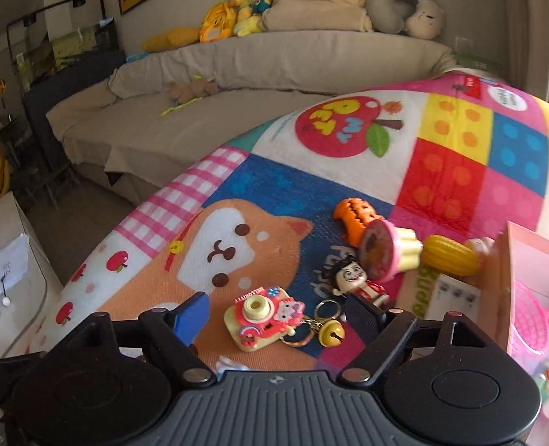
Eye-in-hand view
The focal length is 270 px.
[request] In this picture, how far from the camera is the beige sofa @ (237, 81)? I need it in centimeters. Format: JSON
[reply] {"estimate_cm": 116.7}
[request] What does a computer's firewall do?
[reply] A firewall filters network traffic to block unwanted connections.
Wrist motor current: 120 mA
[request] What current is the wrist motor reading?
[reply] The wrist motor current is 120 mA.
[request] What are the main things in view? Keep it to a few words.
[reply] Small toys, a colorful mat, a sofa, a black gripper
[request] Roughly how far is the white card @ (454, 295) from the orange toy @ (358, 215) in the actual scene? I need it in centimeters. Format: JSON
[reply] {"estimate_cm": 12.2}
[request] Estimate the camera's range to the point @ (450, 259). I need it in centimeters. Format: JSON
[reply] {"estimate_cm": 21.2}
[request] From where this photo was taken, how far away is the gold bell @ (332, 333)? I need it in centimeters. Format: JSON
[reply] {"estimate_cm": 18.8}
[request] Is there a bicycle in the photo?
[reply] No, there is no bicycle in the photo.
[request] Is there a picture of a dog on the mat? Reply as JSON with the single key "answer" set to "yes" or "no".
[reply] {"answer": "yes"}
